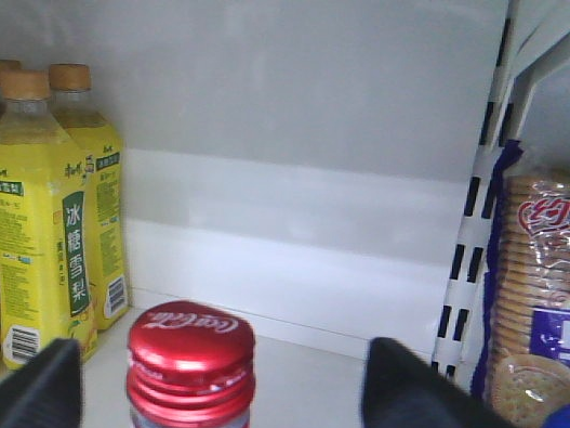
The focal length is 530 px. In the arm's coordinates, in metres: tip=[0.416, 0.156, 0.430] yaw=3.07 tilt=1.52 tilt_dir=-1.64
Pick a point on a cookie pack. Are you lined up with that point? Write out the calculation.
Cookie pack: at (532, 305)
Spot straight below the gripper: (225, 380)
Offset right in the image ≈ 0.178 m
Offset up in the image ≈ 0.165 m
Image right, in the arm's axes = (cos(yaw), sin(yaw)) = (cos(3.07), sin(3.07)) = (-0.997, 0.072)
Image up, in the arm's axes = (-sin(yaw), cos(yaw)) = (-0.072, -0.997)
Move = offset right · image right + offset up · image up = 0.178 · (-0.997, 0.072) + 0.165 · (-0.072, -0.997) = (-0.189, -0.152) m
Target = tip + move = (0.416, 0.156) + (-0.189, -0.152) = (0.227, 0.004) m
Distance to move = √((-0.189)² + (-0.152)²) = 0.243 m
Lined up (within 0.02 m)? 0.243 ≥ 0.02, so no
